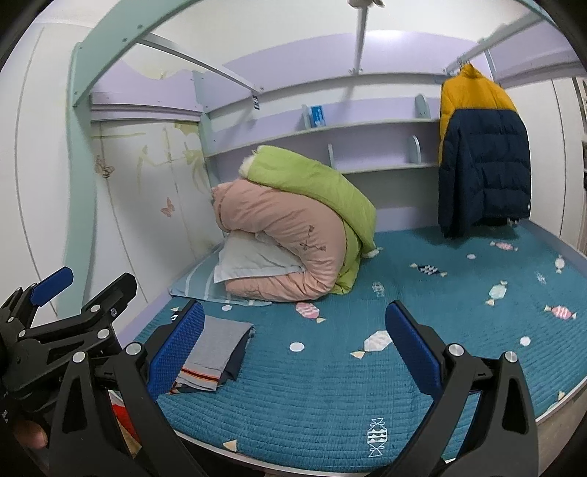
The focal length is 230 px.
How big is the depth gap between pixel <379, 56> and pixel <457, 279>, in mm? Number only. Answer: 175
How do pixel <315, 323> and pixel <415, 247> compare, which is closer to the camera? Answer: pixel <315, 323>
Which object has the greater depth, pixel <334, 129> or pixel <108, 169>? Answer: pixel <334, 129>
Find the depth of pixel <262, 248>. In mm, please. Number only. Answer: 821
